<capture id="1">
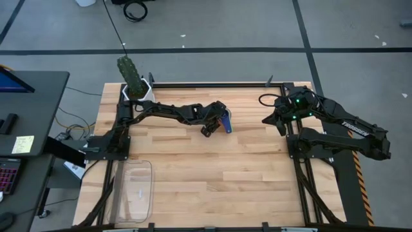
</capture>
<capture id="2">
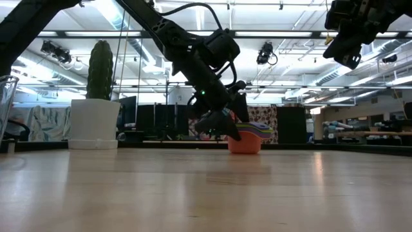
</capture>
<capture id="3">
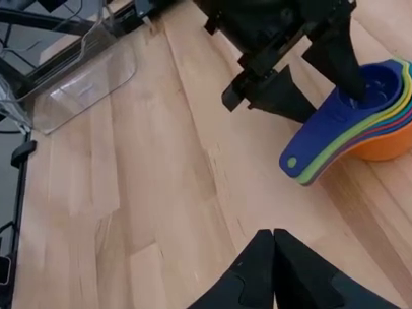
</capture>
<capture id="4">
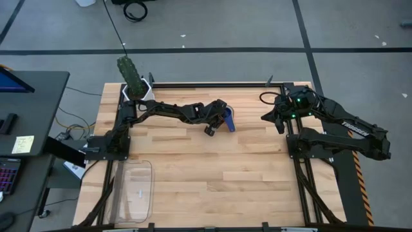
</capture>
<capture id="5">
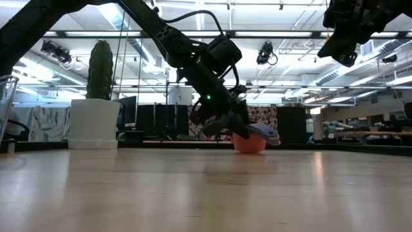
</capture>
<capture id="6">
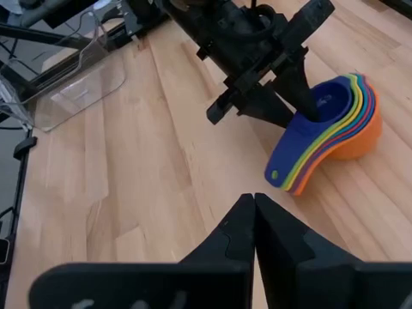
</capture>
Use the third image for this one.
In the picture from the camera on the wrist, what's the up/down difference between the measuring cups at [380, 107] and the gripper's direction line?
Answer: 0.019 m up
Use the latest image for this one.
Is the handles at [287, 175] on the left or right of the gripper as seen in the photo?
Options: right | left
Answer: right
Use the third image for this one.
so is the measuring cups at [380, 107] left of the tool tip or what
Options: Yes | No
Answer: No
